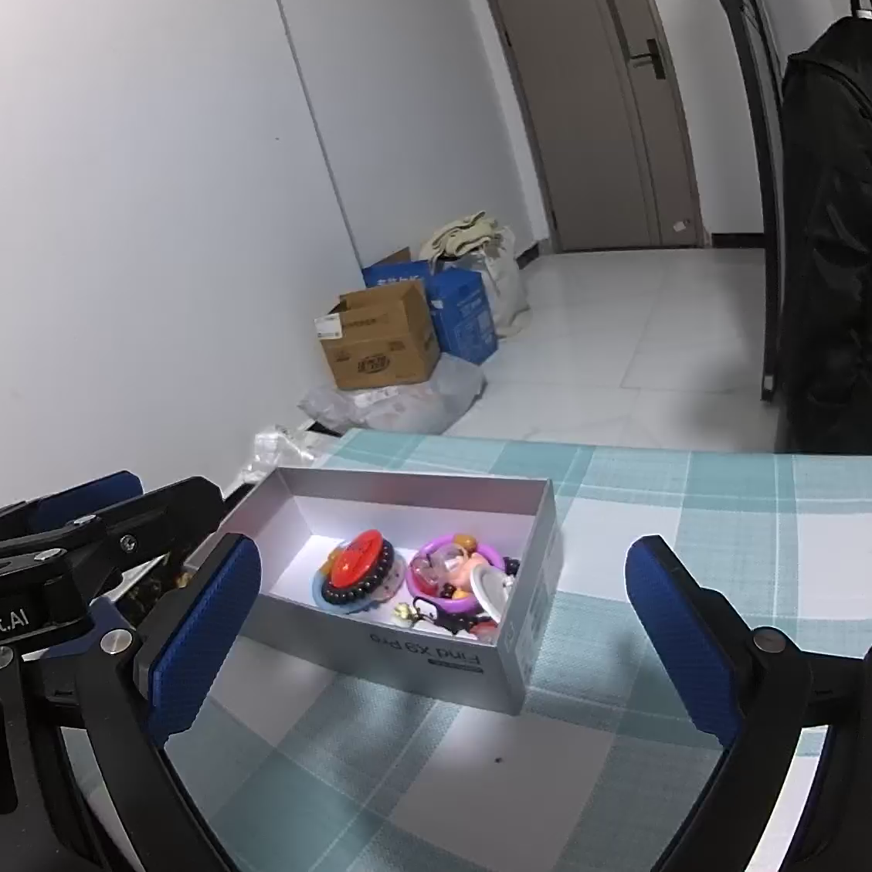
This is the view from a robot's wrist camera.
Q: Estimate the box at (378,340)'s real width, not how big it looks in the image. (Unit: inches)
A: about 11.4 inches
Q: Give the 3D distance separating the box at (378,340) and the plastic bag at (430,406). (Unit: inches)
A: about 8.3 inches
